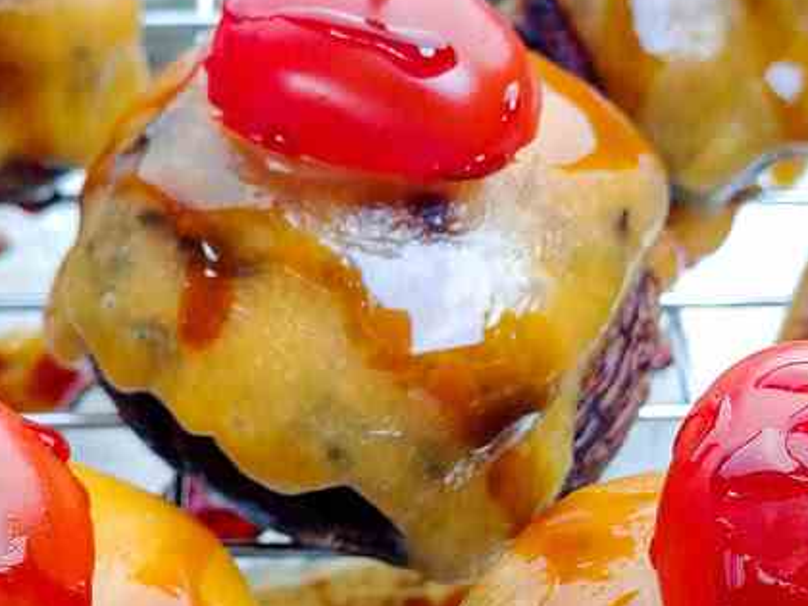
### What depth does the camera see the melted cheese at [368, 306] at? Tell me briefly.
Close to 191 millimeters.

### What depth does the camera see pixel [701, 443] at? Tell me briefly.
Close to 167 millimeters.

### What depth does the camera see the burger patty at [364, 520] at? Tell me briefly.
Close to 202 millimeters.

